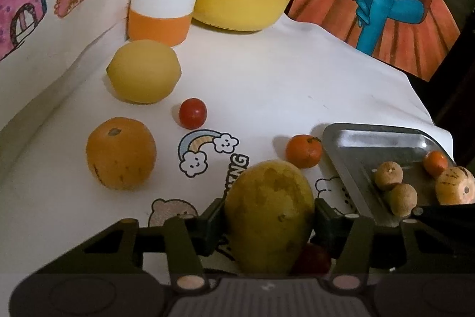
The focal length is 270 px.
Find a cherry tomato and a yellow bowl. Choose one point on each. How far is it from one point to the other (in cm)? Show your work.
Cherry tomato: pixel (193, 109), depth ≈ 20.5 cm
Yellow bowl: pixel (231, 1), depth ≈ 31.2 cm
Difference in the image plane ≈ 15.9 cm
Depth difference = 31.2 - 20.5 = 10.7 cm
Straight-line distance = √(difference in the image plane² + depth difference²) = √(15.9² + 10.7²) = 19.2 cm
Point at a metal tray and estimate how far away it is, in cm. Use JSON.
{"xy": [356, 148], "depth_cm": 26.8}
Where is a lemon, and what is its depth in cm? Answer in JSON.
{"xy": [143, 72], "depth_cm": 18.5}
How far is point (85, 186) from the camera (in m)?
0.14
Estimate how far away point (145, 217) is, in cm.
14.8
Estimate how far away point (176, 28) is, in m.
0.28
